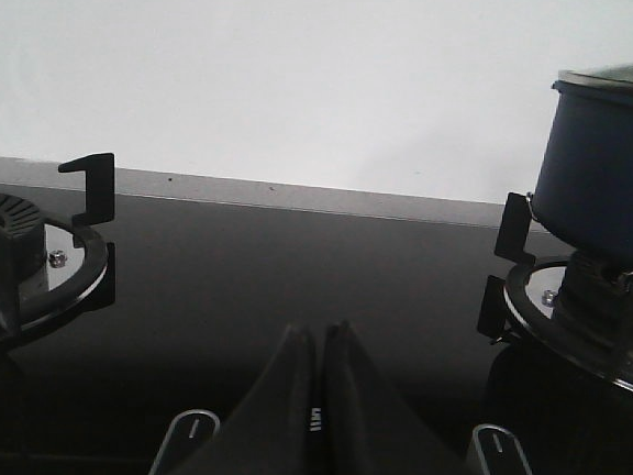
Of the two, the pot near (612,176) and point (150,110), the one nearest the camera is the pot near (612,176).
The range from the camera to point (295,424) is 7.7 cm.
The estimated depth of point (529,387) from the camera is 28.8 cm.
